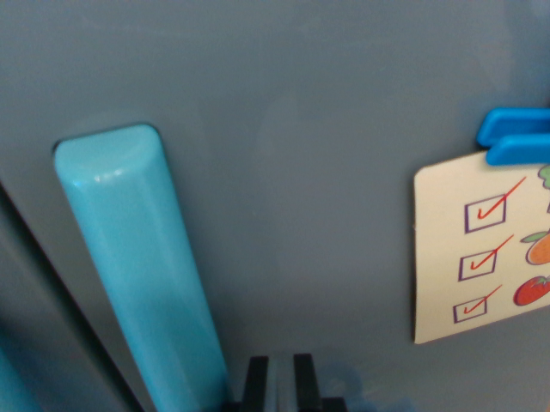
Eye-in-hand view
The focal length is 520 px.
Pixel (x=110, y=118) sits 11.7 centimetres from the camera.
